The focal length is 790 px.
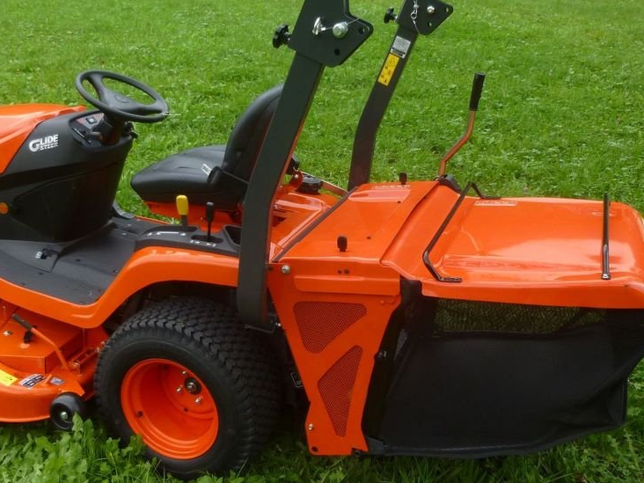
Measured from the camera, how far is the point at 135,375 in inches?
95.1

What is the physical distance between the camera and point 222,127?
223 inches

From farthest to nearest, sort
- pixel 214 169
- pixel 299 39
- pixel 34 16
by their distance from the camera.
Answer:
pixel 34 16, pixel 214 169, pixel 299 39

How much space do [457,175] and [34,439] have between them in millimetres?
3058

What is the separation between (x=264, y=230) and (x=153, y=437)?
871mm

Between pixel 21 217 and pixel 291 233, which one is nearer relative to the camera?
pixel 291 233

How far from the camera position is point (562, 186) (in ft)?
15.5

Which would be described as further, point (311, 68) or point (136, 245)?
point (136, 245)

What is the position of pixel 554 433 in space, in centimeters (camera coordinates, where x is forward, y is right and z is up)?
(211, 59, -49)

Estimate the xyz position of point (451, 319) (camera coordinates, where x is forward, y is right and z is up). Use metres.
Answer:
(2.09, 0.33, -0.20)

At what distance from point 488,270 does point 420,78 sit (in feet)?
17.0

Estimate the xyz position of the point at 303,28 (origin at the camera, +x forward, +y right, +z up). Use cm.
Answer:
(183, -4, 50)

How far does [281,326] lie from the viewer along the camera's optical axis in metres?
2.26

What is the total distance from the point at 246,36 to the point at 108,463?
7150 mm

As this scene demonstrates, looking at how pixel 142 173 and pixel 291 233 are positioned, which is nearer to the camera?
pixel 291 233

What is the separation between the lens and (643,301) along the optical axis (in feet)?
6.18

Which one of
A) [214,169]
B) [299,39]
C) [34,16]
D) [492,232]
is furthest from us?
[34,16]

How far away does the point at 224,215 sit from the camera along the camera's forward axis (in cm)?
285

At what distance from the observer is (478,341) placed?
210 cm

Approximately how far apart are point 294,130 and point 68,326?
4.21 ft

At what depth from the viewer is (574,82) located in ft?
23.2

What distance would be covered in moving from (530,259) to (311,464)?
962 mm

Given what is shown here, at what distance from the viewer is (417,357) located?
213cm
